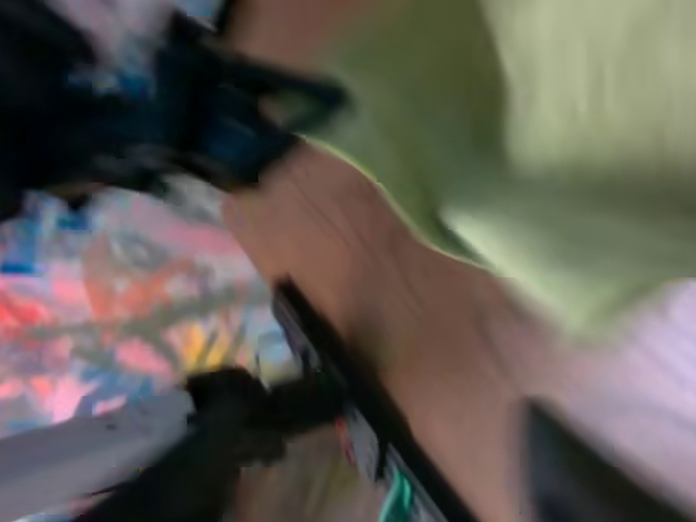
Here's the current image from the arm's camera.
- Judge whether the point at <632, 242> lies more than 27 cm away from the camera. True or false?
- False.
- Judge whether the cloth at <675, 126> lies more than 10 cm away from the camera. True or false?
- True.
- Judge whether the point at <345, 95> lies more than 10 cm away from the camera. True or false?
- True.
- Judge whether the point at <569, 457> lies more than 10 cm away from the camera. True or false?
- False.
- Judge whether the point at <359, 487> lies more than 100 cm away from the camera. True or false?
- False.
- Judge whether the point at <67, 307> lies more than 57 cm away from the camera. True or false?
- True.
